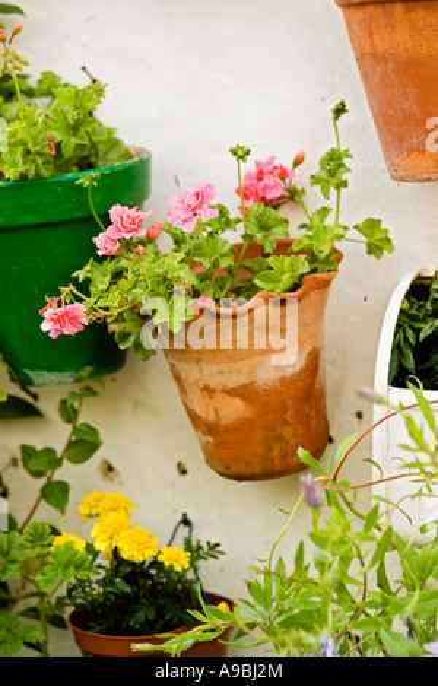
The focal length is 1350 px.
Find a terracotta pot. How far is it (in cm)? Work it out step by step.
Location: (257, 380)
Edges: (237, 479), (286, 240)
Apparent span = √((286 − 237)² + (479 − 240)²) = 244 px
Physical span ≈ 24.1 cm
Depth = focal length × physical span / apparent span = 1350 × 24.1 / 244 = 133.3 cm
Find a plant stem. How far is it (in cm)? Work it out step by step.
Location: (53, 472)
Edges: (22, 532), (82, 399)
Apparent span = √((82 − 22)² + (532 − 399)²) = 146 px
Physical span ≈ 17.3 cm
Depth = focal length × physical span / apparent span = 1350 × 17.3 / 146 = 160.0 cm
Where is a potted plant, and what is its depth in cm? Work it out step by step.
Location: (229, 307)
Edges: (232, 149), (241, 479)
Apparent span = √((241 − 232)² + (479 − 149)²) = 330 px
Physical span ≈ 32.1 cm
Depth = focal length × physical span / apparent span = 1350 × 32.1 / 330 = 131.3 cm
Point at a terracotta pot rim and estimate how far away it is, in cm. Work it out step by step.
Location: (283, 297)
Edges: (205, 313), (342, 257)
Apparent span = √((342 − 205)² + (313 − 257)²) = 148 px
Physical span ≈ 14.1 cm
Depth = focal length × physical span / apparent span = 1350 × 14.1 / 148 = 128.6 cm
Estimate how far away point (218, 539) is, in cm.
156.7
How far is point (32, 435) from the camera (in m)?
1.636
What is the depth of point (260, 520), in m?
1.540
